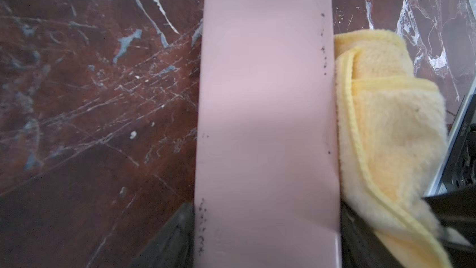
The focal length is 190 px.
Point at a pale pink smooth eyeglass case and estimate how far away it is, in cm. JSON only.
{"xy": [267, 194], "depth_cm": 8.6}
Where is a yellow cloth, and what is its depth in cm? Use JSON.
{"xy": [390, 105], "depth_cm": 7.8}
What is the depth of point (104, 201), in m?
0.094
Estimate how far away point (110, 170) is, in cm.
9.6
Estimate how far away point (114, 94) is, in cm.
10.0
